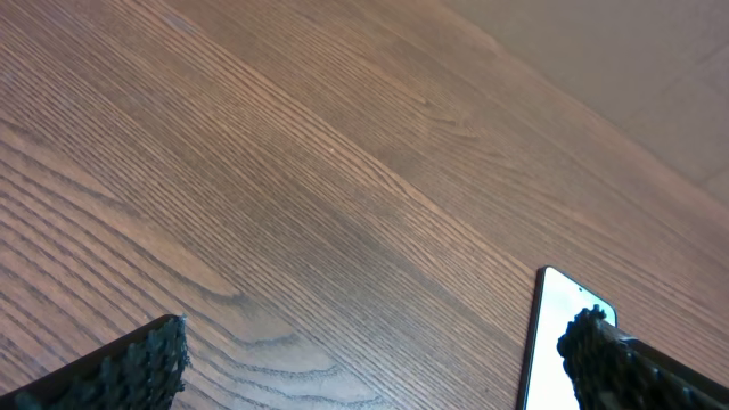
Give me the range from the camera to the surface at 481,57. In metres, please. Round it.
~0.51 m
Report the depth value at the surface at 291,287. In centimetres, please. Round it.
~23 cm
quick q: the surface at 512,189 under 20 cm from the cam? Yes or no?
No
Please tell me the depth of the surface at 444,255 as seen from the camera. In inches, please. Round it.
~12 in
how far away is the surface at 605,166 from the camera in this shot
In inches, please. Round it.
~19 in
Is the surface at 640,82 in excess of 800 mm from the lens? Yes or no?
No
